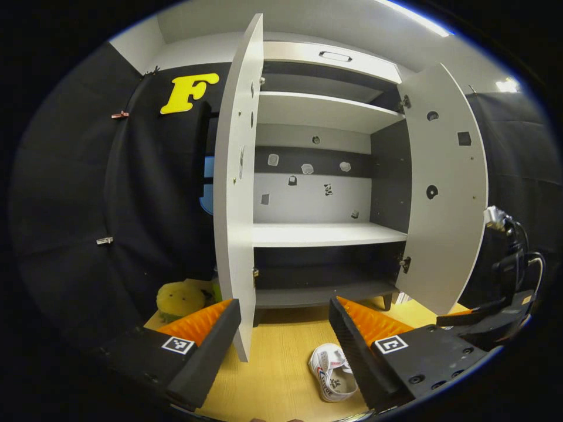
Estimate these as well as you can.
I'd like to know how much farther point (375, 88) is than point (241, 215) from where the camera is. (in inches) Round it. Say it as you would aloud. Ten inches.
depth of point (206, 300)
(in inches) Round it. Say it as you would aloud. Twenty-four inches.
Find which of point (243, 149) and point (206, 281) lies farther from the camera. Point (206, 281).
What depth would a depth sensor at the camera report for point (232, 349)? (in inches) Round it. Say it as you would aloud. Fourteen inches.
